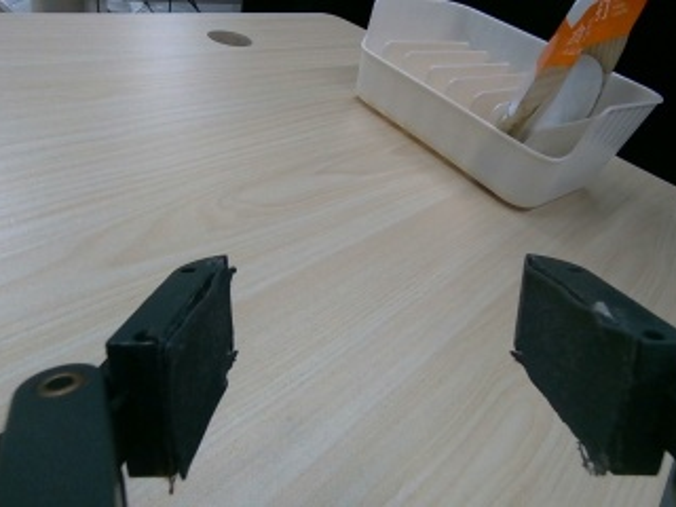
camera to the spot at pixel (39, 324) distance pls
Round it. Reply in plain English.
Its depth is about 0.19 m.

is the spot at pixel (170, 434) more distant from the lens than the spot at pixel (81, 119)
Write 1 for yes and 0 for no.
0

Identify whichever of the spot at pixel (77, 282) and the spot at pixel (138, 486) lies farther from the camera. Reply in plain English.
The spot at pixel (77, 282) is further away.

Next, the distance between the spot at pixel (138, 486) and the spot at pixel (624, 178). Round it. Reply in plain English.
About 0.50 m.

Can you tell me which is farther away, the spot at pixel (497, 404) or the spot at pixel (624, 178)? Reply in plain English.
The spot at pixel (624, 178) is farther.

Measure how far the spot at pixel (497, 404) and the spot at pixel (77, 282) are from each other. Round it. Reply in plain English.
About 0.21 m apart.

